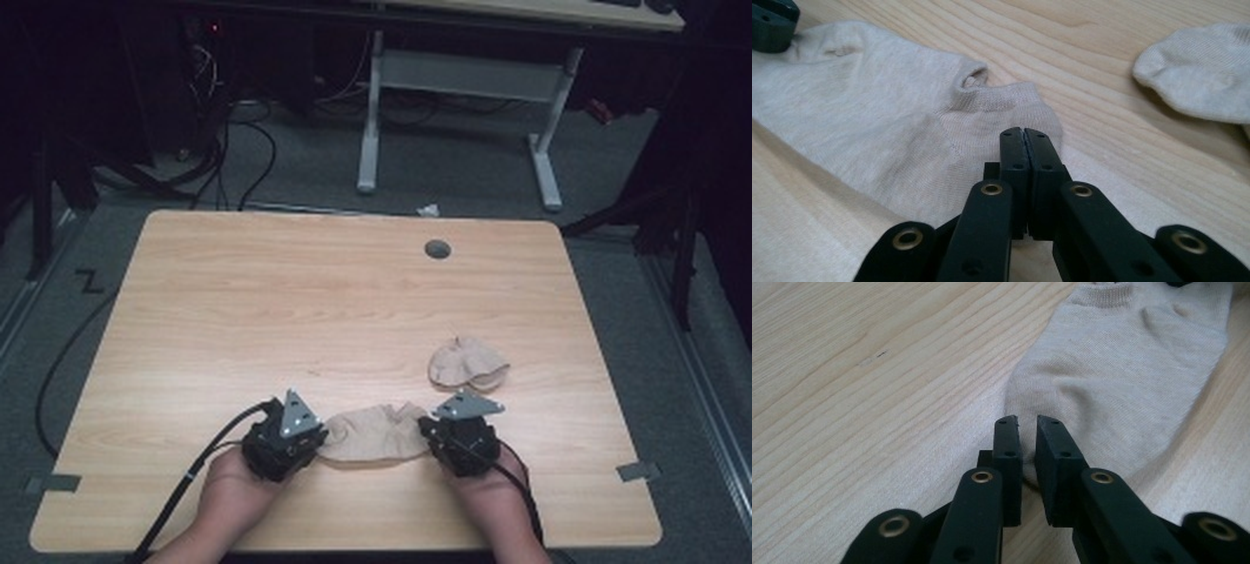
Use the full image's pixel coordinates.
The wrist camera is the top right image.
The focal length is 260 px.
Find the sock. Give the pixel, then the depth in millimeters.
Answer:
(870,106), 110 millimeters

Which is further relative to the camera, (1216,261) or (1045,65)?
(1045,65)

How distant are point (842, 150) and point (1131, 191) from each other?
0.387ft

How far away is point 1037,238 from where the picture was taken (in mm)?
78

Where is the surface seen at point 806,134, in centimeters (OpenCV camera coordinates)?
(-7.5, -0.2, 9.8)

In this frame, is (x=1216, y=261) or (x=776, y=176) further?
(x=776, y=176)

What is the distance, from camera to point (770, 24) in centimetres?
12.1

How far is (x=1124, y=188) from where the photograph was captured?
0.110 meters

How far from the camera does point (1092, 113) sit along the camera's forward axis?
128mm

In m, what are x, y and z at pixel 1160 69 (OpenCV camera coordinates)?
(0.082, -0.037, 0.131)

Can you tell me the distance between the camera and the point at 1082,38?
0.152 meters

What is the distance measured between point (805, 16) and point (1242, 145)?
252 mm

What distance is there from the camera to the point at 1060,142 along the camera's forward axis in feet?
0.380

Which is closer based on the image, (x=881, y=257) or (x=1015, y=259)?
(x=881, y=257)

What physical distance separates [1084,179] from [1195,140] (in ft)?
0.196

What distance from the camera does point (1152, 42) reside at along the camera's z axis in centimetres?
15.1

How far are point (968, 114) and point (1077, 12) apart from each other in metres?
0.109

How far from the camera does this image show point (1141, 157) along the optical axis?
4.62 inches
